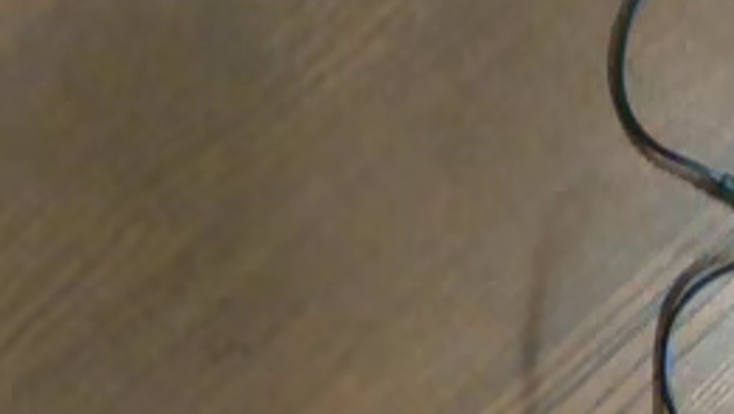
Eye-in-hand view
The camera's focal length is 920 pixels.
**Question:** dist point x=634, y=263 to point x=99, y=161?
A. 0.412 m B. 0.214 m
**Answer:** B

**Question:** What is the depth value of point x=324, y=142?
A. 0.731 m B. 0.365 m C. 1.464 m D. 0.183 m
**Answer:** B

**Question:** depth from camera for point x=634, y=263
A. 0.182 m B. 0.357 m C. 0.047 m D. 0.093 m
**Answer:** B

